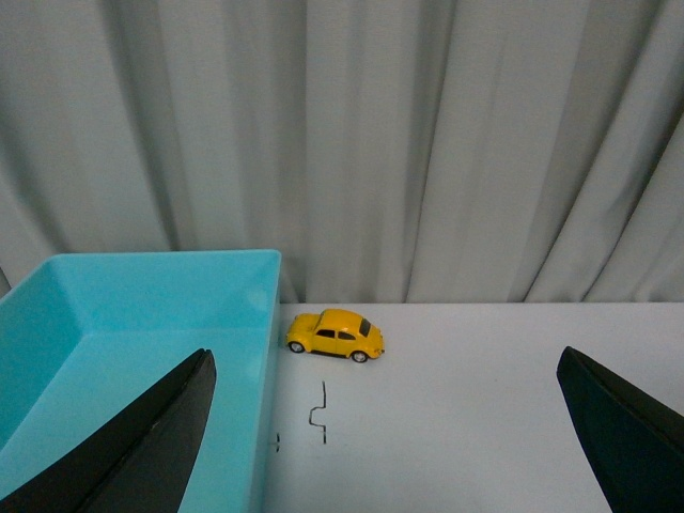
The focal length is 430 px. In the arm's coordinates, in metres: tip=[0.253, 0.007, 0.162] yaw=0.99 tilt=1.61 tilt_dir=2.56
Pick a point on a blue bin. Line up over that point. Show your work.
Blue bin: at (271, 320)
Going straight down, the gripper lands: below the image
Error right in the image ≈ -0.064 m
Error up in the image ≈ 0.218 m
Image right, in the arm's axes = (cos(yaw), sin(yaw)) = (cos(0.99), sin(0.99)) = (0.549, 0.836)
Image up, in the arm's axes = (-sin(yaw), cos(yaw)) = (-0.836, 0.549)
Move = error right × image right + error up × image up = -0.064 × (0.549, 0.836) + 0.218 × (-0.836, 0.549) = (-0.217, 0.066) m
Target = tip + move = (0.253, 0.007) + (-0.217, 0.066) = (0.036, 0.073) m
Distance to move = √((-0.217)² + 0.066²) = 0.227 m
Lined up before moving (within 0.02 m)? 0.227 ≥ 0.02, so no
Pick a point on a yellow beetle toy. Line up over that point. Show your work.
Yellow beetle toy: at (337, 335)
Going straight down, the gripper lands: below the image
Error right in the image ≈ -0.008 m
Error up in the image ≈ 0.277 m
Image right, in the arm's axes = (cos(yaw), sin(yaw)) = (cos(0.99), sin(0.99)) = (0.549, 0.836)
Image up, in the arm's axes = (-sin(yaw), cos(yaw)) = (-0.836, 0.549)
Move = error right × image right + error up × image up = -0.008 × (0.549, 0.836) + 0.277 × (-0.836, 0.549) = (-0.236, 0.145) m
Target = tip + move = (0.253, 0.007) + (-0.236, 0.145) = (0.017, 0.152) m
Distance to move = √((-0.236)² + 0.145²) = 0.277 m
Lined up before moving (within 0.02 m)? 0.277 ≥ 0.02, so no
